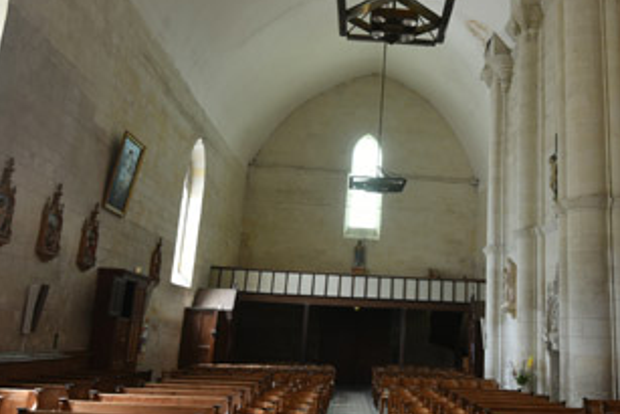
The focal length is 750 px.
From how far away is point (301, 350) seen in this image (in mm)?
24727

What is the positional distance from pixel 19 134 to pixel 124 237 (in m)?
4.72

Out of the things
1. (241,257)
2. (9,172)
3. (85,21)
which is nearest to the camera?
(9,172)

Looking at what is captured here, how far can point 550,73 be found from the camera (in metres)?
14.8

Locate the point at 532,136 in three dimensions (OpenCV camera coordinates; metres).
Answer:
(4.99, -1.58, 16.19)

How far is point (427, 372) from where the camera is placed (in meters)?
19.9

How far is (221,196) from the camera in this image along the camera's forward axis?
76.6 ft

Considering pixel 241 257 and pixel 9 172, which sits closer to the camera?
pixel 9 172

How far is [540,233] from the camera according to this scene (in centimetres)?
1580

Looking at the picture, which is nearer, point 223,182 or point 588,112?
point 588,112

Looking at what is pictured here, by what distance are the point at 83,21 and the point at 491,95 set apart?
1125cm

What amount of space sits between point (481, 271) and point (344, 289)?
5635 mm

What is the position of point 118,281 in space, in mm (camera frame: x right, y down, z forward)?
(-3129, 1220, 13409)

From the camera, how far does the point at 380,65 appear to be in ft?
88.2

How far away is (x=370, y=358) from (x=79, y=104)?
17.6 meters

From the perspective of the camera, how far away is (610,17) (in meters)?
12.2

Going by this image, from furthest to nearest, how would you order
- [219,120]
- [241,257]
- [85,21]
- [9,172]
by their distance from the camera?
[241,257] > [219,120] > [85,21] > [9,172]

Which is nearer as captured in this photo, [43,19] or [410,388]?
[43,19]

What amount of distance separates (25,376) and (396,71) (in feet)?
62.0

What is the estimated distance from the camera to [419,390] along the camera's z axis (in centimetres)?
1276

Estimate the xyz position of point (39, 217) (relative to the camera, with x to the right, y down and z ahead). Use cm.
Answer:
(-362, 10, 1105)

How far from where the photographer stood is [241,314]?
26.3m

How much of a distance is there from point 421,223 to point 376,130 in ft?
12.7
